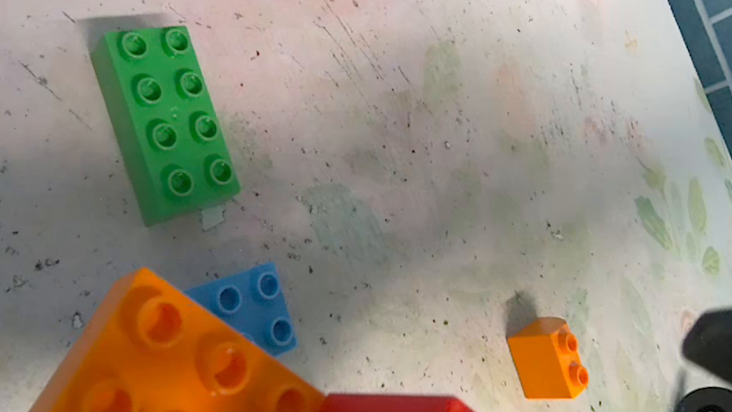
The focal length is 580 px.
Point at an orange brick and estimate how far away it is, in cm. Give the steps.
Pixel: (552, 374)
Opposite edges: (517, 370), (578, 351)
Apparent size = √((578 − 517)² + (370 − 351)²) = 64 px
True size ≈ 3.2 cm
Depth = focal length × true size ÷ apparent size = 580 × 3.2 ÷ 64 = 29.0 cm
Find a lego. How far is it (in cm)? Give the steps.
Pixel: (151, 79)
Opposite edges: (134, 30), (194, 210)
Apparent size = √((194 − 134)² + (210 − 30)²) = 190 px
True size ≈ 6.4 cm
Depth = focal length × true size ÷ apparent size = 580 × 6.4 ÷ 190 = 19.5 cm
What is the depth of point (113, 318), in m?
0.103
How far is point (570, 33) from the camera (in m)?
0.438
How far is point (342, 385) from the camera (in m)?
0.243
